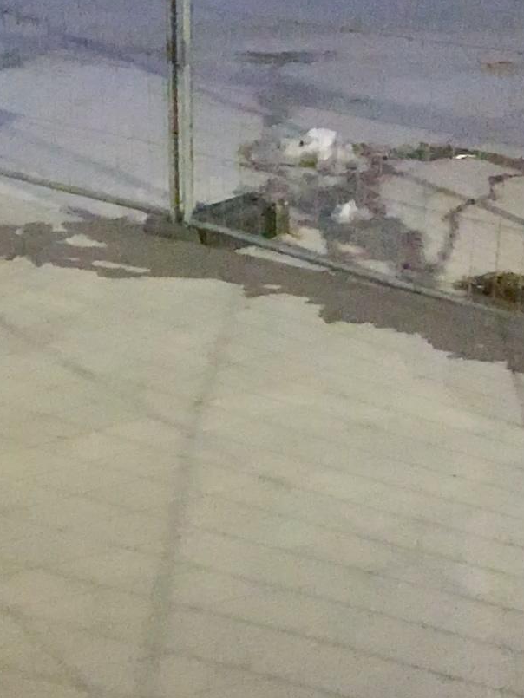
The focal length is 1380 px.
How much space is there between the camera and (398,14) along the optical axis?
15.8 feet

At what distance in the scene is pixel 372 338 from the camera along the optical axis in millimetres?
4582

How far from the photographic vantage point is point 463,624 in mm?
2787

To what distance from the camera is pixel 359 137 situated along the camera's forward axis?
5055 mm

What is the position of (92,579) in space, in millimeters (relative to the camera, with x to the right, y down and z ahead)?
(-371, 506, 2993)

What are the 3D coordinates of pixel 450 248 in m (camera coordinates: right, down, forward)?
(0.66, -0.35, 4.92)

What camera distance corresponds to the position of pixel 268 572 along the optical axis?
3.01 meters

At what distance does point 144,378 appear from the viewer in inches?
166

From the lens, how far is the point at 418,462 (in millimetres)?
3590

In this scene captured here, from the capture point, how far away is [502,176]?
15.5 ft

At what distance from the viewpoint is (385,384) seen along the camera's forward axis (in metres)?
4.16

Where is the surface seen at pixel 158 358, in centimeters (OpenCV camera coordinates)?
(-33, 3, 439)
